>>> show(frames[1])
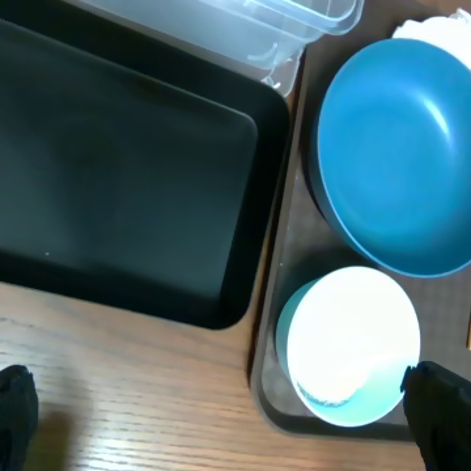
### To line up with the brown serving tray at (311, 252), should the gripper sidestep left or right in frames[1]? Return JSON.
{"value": "right"}

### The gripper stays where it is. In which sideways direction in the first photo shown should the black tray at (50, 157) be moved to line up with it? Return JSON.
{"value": "right"}

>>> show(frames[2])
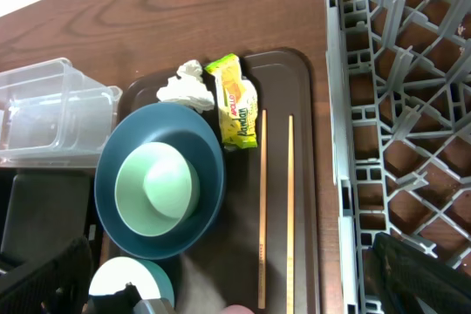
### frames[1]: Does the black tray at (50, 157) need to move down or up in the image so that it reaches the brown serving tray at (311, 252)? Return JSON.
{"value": "down"}

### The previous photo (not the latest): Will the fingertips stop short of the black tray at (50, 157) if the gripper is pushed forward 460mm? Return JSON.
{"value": false}

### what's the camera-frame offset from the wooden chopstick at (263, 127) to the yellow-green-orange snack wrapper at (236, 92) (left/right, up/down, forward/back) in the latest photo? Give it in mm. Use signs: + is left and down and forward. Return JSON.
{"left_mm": 34, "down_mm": -48, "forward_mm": 11}

